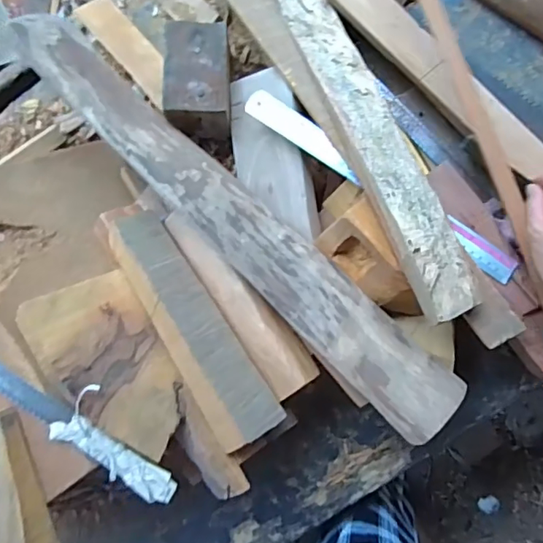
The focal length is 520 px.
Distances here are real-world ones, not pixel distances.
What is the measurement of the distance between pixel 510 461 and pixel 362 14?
39.75 inches

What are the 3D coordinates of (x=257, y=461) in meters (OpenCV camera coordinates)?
(-0.013, 0.221, 0.634)

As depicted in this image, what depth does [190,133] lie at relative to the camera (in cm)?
57.5

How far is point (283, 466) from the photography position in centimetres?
62.5

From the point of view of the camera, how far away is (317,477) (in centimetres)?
61.8

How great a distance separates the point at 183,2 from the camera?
630 mm

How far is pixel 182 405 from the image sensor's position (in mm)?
517

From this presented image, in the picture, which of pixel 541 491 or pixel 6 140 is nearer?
pixel 6 140

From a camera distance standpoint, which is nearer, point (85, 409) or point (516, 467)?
point (85, 409)

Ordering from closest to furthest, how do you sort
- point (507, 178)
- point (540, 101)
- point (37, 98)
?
point (507, 178) < point (540, 101) < point (37, 98)

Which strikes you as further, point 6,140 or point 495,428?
point 495,428

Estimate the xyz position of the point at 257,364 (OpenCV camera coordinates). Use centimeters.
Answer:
(-1.1, 8.9, 51.7)

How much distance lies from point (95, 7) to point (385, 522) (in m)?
0.717

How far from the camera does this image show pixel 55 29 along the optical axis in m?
0.548

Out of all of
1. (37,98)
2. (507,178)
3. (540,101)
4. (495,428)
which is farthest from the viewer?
(495,428)

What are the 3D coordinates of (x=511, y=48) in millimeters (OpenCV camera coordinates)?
(275, -256, 558)

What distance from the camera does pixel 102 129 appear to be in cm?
52.0

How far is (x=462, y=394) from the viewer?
0.497 metres

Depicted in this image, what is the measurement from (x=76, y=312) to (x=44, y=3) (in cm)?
109.7

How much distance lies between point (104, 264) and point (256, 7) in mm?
327

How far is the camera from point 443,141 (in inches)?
22.18

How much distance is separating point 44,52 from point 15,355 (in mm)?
294

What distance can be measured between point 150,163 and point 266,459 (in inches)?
14.21
